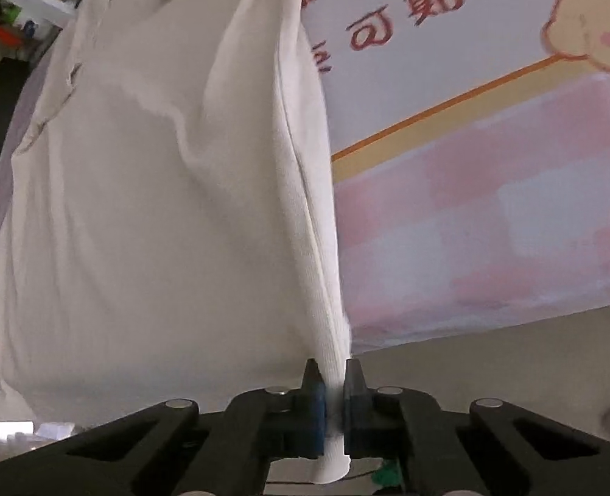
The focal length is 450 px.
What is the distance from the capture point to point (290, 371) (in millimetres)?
165

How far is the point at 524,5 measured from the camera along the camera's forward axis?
15.6cm

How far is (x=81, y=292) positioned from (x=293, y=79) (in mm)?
221

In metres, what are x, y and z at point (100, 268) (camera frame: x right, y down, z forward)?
(-0.143, 0.013, 0.296)

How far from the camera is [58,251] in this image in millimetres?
352

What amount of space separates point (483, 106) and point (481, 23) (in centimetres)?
4.3

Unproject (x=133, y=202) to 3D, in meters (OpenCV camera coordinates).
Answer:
(-0.115, -0.031, 0.287)

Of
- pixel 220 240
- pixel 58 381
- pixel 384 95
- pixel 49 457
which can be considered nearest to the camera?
pixel 49 457

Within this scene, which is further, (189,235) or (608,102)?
(189,235)

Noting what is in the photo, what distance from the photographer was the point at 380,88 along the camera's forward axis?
0.626ft

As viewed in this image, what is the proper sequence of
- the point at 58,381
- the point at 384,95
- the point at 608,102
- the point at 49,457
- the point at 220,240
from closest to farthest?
the point at 49,457 → the point at 608,102 → the point at 384,95 → the point at 220,240 → the point at 58,381

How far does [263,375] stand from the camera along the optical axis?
6.82 inches

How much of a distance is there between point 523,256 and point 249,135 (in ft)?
0.46

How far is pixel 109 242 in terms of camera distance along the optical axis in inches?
11.68

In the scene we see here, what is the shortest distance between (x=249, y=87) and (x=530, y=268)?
16.2 cm

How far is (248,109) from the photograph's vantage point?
22.0 centimetres

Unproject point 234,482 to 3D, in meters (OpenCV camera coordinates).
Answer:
(-0.011, 0.034, 0.060)

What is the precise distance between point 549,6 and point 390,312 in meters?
0.14

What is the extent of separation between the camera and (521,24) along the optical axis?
0.15 m

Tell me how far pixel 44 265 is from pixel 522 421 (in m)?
0.41

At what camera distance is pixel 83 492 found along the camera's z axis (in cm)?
5.4

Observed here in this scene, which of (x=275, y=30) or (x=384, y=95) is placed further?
(x=275, y=30)
